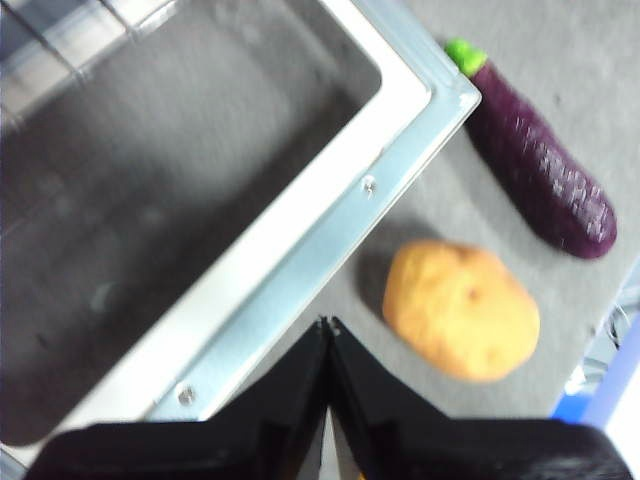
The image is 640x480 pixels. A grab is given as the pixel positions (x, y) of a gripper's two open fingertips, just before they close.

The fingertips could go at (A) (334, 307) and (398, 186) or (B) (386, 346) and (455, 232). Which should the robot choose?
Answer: B

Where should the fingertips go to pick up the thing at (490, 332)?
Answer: [[450, 232], [470, 386]]

